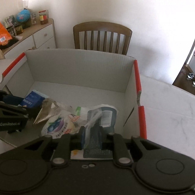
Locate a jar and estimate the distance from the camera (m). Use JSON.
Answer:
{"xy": [43, 17], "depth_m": 0.699}

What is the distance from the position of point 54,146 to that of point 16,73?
0.237 metres

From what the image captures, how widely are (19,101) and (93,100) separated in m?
0.173

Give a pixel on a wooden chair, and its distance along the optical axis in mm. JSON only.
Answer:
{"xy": [102, 26], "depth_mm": 747}

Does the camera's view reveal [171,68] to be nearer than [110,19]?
No

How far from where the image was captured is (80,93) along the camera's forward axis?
0.286m

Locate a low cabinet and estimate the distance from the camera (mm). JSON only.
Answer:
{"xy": [40, 37], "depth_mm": 709}

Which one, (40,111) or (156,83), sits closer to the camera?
(40,111)

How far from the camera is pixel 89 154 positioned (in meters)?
0.156

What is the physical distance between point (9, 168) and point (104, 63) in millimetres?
237

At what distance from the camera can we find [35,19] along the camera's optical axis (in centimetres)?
74.3

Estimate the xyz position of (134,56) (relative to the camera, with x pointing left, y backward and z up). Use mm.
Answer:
(-346, -953, 383)

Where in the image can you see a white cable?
[90, 125]

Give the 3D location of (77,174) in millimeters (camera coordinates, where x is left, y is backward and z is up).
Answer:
(9, -44, -37)

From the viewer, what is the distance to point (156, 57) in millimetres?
897

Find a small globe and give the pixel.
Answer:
(23, 15)

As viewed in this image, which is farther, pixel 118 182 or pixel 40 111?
pixel 40 111

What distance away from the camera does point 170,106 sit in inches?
11.03

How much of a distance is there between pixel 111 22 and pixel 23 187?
0.949m

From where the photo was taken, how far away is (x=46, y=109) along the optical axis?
0.668 feet

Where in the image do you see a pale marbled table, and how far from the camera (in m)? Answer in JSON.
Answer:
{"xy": [169, 108], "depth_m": 0.277}

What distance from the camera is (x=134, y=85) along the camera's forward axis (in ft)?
0.616

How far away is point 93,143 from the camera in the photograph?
6.40 inches
